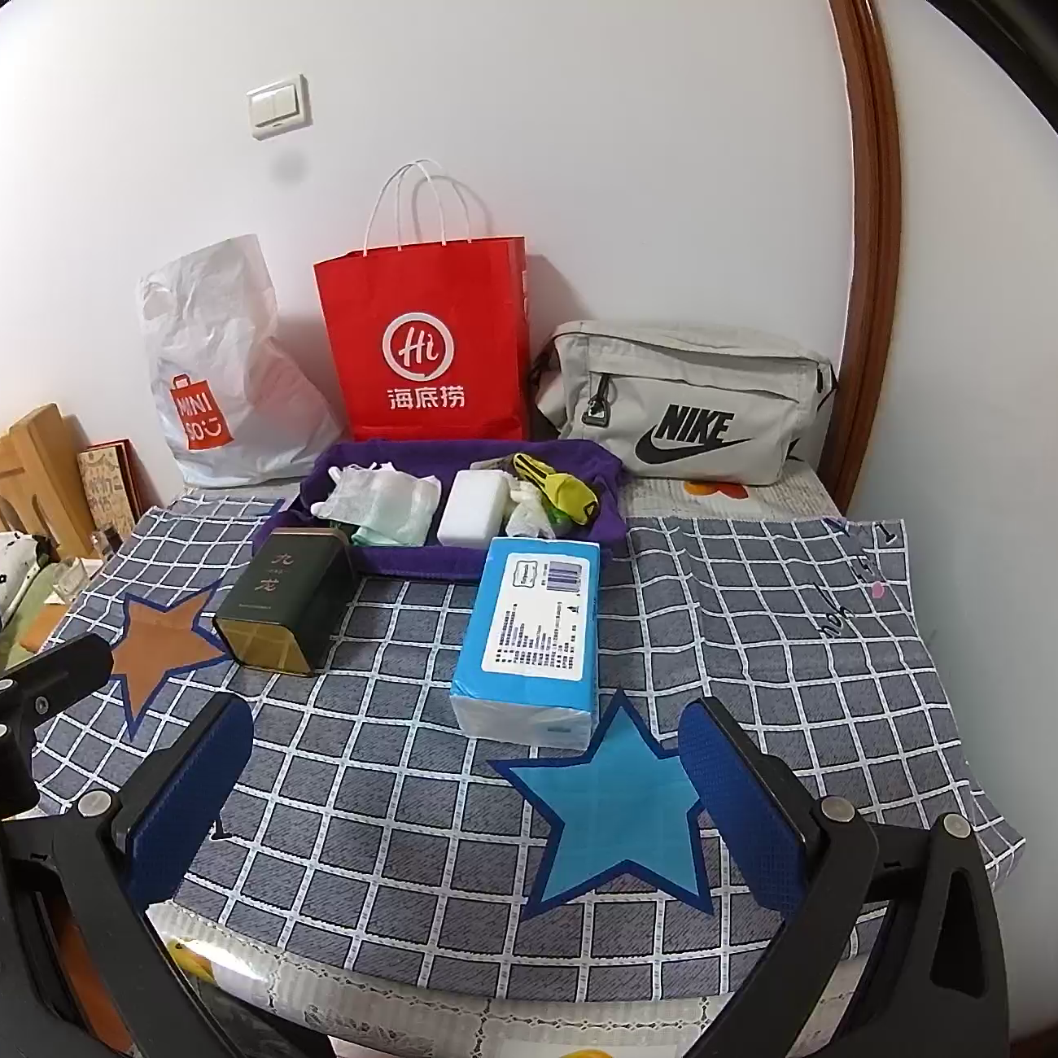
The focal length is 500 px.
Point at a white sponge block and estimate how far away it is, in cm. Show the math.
Pixel: (477, 501)
Edge pixels: (447, 500), (503, 517)
Apparent size = sqrt((503 - 447)**2 + (517 - 500)**2) = 59 px
True size ~ 5.8 cm
Depth = focal length * true size / apparent size = 500 * 5.8 / 59 = 49.2 cm
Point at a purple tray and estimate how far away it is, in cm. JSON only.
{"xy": [585, 461], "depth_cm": 55.9}
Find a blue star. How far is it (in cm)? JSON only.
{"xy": [621, 806], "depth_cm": 27.9}
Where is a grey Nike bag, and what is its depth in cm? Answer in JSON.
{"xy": [680, 402], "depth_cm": 51.2}
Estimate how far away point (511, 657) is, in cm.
31.7
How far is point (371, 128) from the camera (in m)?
0.469
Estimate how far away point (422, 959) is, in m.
0.213
